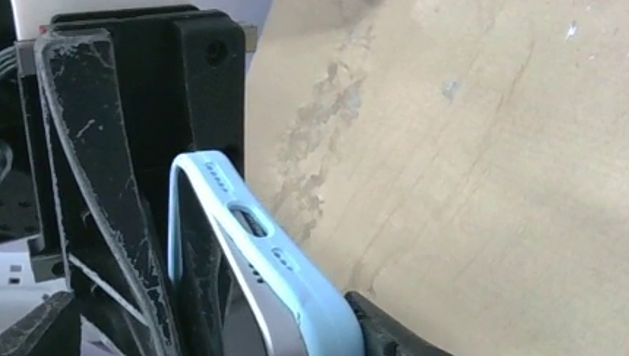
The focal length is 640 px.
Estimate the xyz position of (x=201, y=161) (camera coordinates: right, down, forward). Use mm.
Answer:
(-28, -4, 152)

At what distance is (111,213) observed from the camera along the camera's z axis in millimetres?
182

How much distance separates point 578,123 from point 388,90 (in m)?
0.169

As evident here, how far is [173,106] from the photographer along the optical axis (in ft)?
0.660

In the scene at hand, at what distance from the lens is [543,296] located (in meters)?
0.332

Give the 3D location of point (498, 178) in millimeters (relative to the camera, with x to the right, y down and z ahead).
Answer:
(100, 1, 377)

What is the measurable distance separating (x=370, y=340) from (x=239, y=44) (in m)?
0.115

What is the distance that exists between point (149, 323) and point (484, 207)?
250 millimetres

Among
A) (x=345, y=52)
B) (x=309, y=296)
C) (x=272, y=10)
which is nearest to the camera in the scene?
(x=309, y=296)

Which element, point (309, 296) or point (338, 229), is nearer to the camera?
point (309, 296)

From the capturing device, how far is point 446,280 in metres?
0.389

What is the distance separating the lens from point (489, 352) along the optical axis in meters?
0.349

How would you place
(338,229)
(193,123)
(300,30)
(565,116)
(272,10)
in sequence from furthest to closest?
(272,10) → (300,30) → (338,229) → (565,116) → (193,123)

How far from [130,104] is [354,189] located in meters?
0.311

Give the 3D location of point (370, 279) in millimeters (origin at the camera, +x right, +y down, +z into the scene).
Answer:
(37, 71, 449)

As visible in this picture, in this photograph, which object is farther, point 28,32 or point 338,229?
point 338,229

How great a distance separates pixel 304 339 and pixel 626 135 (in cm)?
26.1

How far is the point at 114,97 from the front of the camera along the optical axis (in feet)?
0.602

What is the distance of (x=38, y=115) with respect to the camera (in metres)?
0.197

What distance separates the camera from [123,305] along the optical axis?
19.3 cm

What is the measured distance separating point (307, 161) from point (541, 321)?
27.4 cm

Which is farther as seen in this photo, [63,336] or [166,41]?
[166,41]

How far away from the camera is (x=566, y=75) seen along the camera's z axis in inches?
14.08
